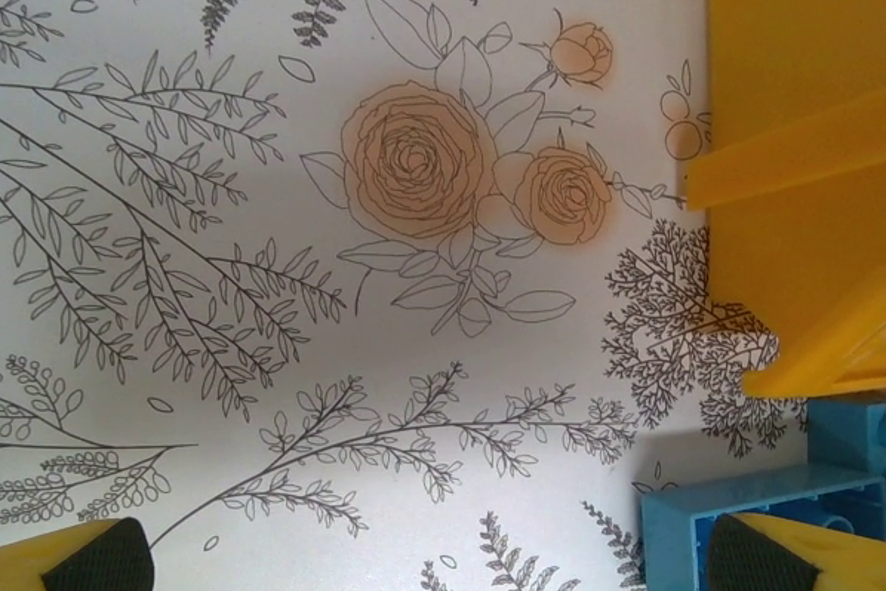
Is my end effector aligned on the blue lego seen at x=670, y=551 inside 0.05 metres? No.
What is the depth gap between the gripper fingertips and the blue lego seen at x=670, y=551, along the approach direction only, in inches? I'd say 1.5 inches.
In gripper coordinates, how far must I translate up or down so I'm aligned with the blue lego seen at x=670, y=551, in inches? Move the gripper 1.7 inches down.
